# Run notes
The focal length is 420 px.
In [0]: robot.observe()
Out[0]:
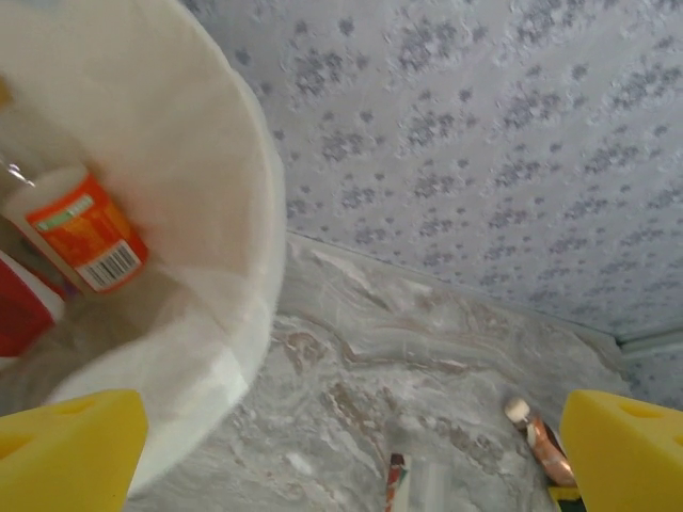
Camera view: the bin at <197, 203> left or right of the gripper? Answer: left
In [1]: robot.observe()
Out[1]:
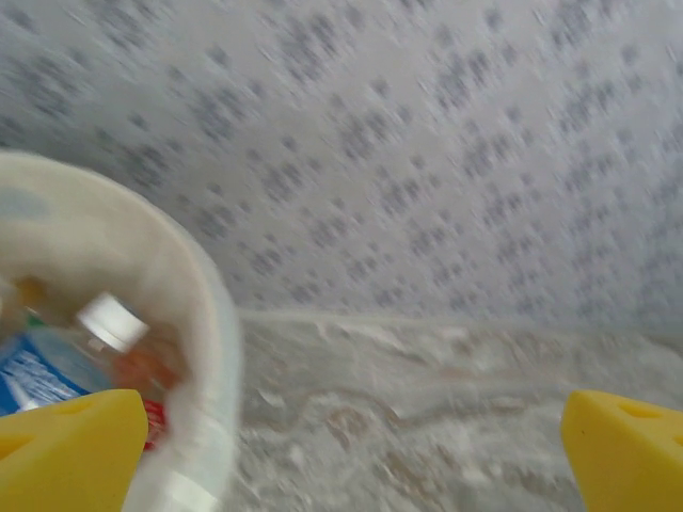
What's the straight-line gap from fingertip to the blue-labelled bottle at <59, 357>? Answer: 20.6 cm
